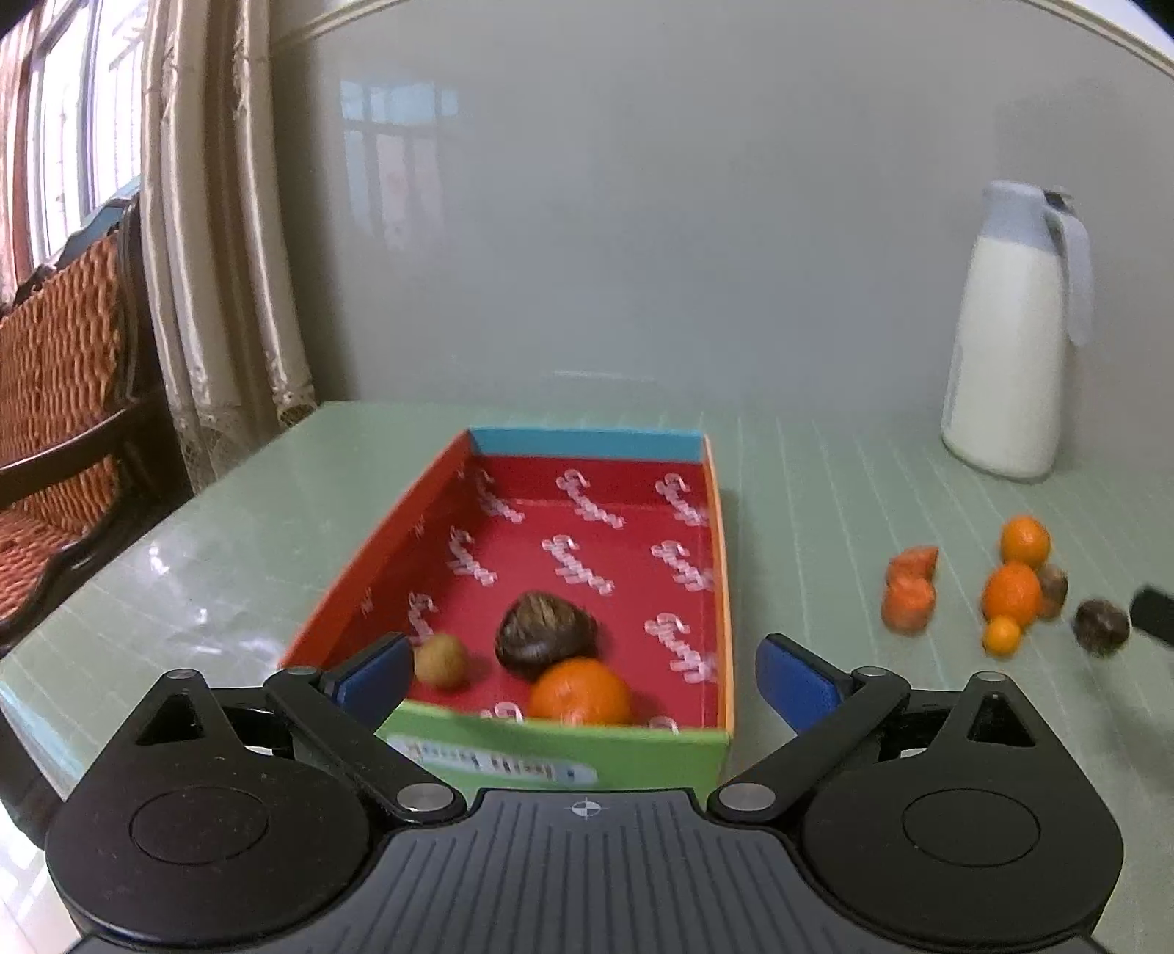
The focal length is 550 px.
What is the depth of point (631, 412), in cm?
54.3
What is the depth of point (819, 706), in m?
0.10
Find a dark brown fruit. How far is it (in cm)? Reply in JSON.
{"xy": [545, 633], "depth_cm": 23.7}
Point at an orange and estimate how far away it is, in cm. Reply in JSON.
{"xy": [582, 692], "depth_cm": 19.2}
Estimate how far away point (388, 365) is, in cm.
65.1
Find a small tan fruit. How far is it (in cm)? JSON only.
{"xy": [441, 661], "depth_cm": 22.8}
